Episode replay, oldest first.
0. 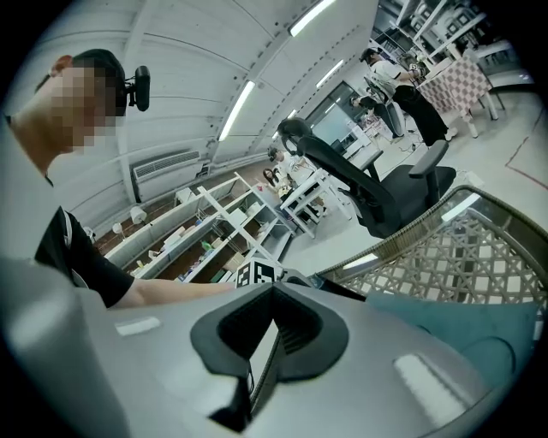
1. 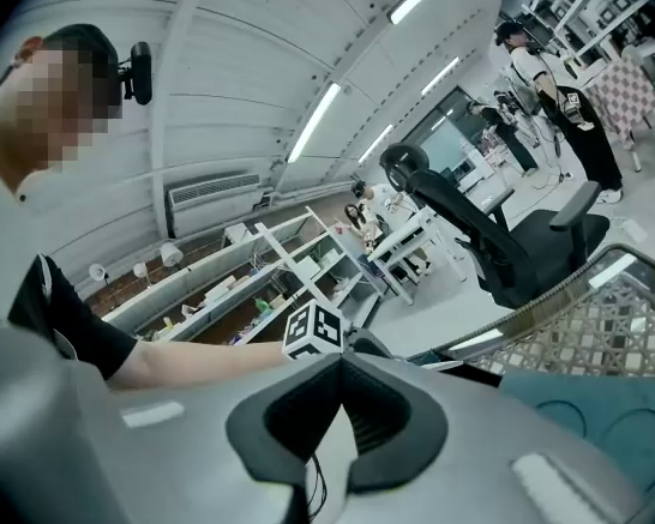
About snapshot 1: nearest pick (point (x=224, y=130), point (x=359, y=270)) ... point (x=224, y=130)
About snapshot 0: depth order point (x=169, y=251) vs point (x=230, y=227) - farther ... point (x=230, y=227)
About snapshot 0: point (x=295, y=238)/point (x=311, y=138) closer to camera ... point (x=311, y=138)
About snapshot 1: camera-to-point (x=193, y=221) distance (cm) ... 202
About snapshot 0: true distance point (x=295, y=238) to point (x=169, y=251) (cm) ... 227
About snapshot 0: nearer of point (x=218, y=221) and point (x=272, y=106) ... point (x=218, y=221)
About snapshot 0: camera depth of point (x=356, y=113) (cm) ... 336
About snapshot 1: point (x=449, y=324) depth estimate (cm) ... 124
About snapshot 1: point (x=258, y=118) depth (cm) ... 178
